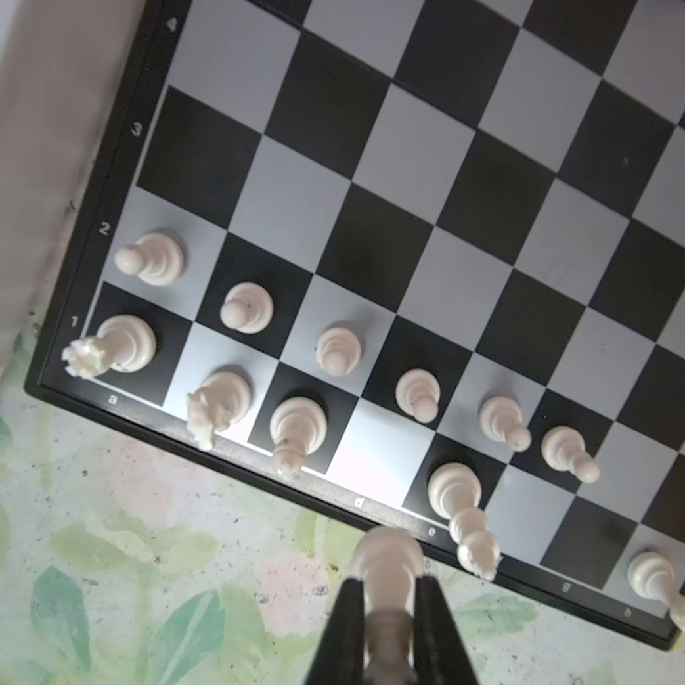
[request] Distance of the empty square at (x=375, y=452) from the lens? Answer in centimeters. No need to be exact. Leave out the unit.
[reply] 17
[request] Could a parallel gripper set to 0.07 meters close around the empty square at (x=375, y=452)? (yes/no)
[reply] yes
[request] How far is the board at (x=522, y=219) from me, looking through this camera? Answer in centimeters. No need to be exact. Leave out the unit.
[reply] 16
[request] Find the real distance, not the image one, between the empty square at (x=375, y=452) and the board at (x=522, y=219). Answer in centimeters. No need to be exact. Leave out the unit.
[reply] 10
